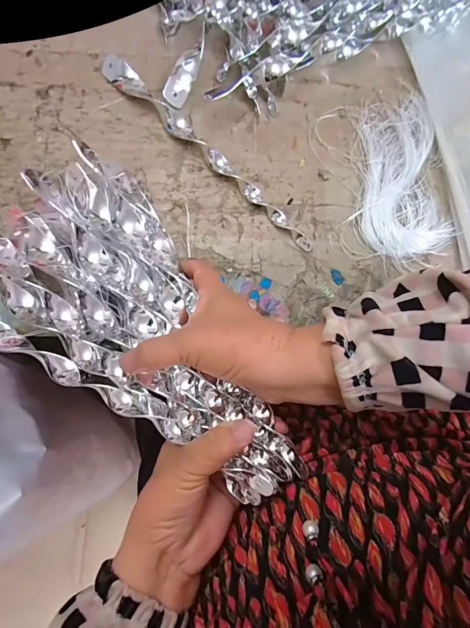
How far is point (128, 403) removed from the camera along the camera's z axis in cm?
26.8

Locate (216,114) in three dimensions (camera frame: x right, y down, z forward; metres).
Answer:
(-0.020, -0.215, 0.378)

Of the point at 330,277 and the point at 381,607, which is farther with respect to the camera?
the point at 330,277

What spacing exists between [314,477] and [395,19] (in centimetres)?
48.0

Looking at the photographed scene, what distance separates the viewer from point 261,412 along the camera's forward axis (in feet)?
0.83

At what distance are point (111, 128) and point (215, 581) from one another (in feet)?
1.37

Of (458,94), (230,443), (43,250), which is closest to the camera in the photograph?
(230,443)

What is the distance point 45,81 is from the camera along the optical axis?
37.9 cm

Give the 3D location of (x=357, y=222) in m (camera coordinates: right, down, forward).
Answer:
(0.124, -0.092, 0.353)

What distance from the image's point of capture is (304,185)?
36.3cm

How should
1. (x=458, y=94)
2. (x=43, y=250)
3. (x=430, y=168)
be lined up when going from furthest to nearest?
(x=458, y=94) → (x=430, y=168) → (x=43, y=250)

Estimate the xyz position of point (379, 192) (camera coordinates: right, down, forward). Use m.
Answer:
(0.148, -0.124, 0.359)

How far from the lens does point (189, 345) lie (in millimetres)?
223

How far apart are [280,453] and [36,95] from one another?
17.02 inches

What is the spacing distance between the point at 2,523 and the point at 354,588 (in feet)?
1.89

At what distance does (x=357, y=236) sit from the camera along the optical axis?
0.35m

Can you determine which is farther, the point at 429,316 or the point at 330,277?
the point at 330,277

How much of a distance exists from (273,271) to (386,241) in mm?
116

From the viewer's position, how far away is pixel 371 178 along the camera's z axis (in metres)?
0.36

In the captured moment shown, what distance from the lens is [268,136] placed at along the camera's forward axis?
0.38 m

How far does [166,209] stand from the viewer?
0.35 m

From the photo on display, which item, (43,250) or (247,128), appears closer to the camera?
(43,250)

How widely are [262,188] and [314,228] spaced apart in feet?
0.22
